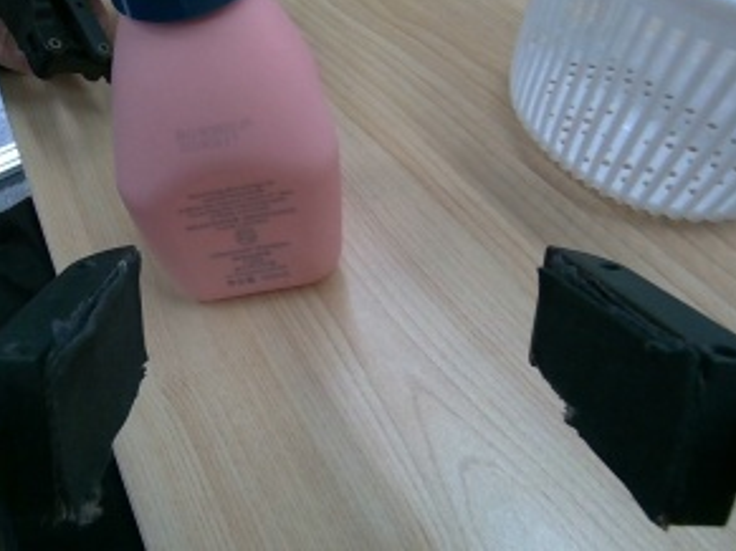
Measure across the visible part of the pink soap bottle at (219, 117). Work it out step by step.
Physical size: about 6.1 cm
Edges: (114, 126), (328, 108)
Apparent size = sqrt((328 - 114)^2 + (126 - 108)^2) = 215 px
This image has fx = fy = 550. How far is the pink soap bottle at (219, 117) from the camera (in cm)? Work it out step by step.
Distance = focal length * physical size / apparent size = 550 * 6.1 / 215 = 15.6 cm
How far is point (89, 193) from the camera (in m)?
0.262
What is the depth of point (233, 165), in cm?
15.4
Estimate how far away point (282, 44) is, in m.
0.146
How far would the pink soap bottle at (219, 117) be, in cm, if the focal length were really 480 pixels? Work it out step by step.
Distance = focal length * physical size / apparent size = 480 * 6.1 / 215 = 13.6 cm
